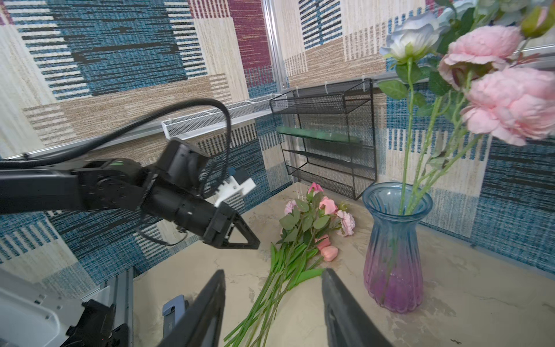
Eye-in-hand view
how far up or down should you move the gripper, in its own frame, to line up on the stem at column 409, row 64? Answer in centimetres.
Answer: 9.3 centimetres up.
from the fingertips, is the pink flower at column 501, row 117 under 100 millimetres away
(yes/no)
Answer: No.
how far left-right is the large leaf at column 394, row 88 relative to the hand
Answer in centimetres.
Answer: 21.2 centimetres to the right.
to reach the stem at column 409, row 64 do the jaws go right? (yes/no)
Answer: Yes.
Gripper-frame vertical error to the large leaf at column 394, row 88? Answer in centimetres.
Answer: 5.6 centimetres up.
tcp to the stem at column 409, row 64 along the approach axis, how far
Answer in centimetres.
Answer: 32.6 centimetres.
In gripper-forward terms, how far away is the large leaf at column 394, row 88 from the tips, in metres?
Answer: 0.316 metres.
